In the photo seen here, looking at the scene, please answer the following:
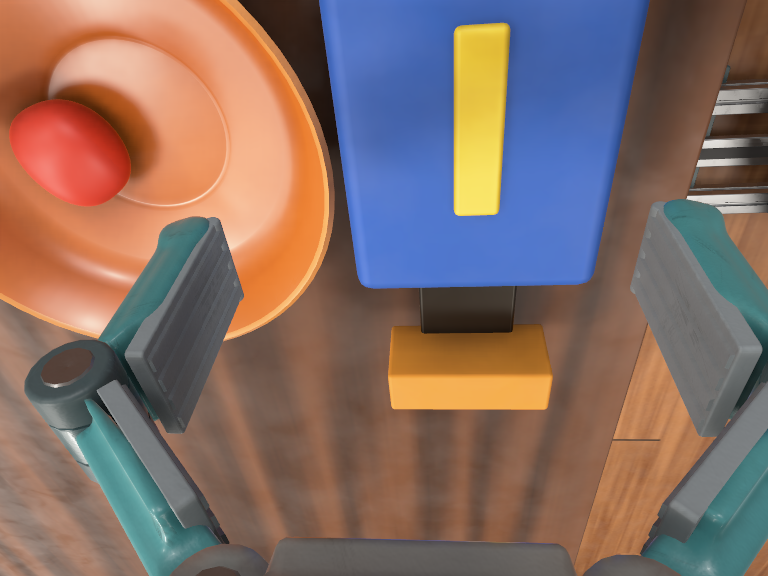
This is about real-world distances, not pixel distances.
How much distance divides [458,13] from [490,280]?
93 mm

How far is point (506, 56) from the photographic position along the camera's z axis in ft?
0.508

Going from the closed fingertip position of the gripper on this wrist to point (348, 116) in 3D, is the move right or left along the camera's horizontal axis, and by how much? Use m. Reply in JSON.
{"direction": "left", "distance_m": 0.021}

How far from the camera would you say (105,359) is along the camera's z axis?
9.8 cm

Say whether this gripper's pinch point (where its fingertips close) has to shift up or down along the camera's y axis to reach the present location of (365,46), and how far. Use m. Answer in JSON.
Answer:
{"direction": "up", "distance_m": 0.058}

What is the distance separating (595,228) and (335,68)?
0.099 meters

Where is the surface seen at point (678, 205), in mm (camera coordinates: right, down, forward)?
(61, -17, 118)

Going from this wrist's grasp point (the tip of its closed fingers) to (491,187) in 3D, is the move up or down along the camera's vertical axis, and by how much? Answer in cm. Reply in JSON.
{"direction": "up", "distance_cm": 2.3}

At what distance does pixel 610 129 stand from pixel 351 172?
3.13 inches

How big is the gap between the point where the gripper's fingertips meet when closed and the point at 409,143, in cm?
5.3

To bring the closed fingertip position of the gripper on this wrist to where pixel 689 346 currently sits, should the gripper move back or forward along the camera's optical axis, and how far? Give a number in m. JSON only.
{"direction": "back", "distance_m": 0.028}

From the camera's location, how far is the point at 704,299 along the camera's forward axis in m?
0.101

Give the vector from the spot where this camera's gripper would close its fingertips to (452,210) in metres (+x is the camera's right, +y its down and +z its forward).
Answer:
(0.012, -0.017, 0.054)

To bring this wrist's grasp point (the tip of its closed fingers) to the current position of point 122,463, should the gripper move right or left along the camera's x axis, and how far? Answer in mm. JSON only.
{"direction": "left", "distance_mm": 49}

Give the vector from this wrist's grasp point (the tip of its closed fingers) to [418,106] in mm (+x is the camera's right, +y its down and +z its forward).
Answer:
(-1, -44, 31)

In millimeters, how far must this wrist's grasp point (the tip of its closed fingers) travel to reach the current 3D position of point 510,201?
62

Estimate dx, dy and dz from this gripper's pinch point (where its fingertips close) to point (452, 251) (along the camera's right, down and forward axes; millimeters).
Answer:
(13, -4, 65)

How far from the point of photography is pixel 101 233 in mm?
273

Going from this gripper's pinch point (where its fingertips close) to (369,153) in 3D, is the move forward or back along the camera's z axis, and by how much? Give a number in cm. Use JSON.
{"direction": "forward", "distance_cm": 4.2}

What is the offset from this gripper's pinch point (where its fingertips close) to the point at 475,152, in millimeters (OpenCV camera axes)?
(17, -32, 38)
